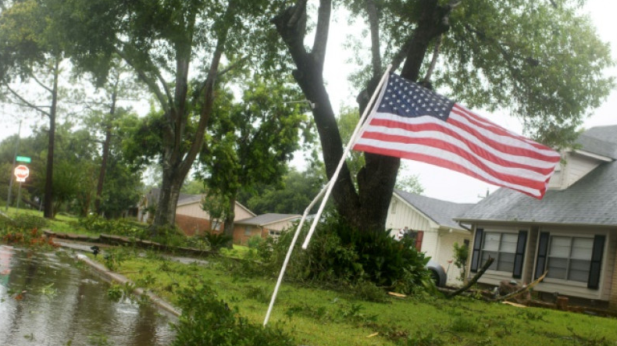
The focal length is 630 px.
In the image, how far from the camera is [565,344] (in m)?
8.90

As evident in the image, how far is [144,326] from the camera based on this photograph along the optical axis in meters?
7.26

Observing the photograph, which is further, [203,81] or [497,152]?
[203,81]

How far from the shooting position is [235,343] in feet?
18.9

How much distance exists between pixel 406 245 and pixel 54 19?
10.8 metres

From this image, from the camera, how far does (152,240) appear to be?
23512 millimetres

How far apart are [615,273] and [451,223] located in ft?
50.9

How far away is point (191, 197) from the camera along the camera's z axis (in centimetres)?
7594

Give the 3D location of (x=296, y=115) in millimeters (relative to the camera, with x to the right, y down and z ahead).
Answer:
(-725, -3395, 37520)

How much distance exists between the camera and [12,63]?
3637cm

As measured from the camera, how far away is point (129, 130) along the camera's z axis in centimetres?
3561

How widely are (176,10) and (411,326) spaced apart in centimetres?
987

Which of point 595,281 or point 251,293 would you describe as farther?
point 595,281

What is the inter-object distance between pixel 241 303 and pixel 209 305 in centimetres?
307

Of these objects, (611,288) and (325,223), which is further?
(611,288)

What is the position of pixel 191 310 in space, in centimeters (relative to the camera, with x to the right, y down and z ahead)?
(-124, 146, 669)

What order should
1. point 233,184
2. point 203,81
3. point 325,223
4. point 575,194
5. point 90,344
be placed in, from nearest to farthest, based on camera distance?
point 90,344 < point 325,223 < point 575,194 < point 203,81 < point 233,184

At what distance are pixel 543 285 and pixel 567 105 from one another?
7.63 meters

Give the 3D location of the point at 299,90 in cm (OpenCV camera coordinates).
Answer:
(-47, -426, 3271)

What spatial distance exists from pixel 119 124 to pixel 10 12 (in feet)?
27.0

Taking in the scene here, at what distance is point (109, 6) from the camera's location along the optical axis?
49.7 feet

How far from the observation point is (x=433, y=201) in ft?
132

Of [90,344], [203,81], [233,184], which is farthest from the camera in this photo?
[233,184]
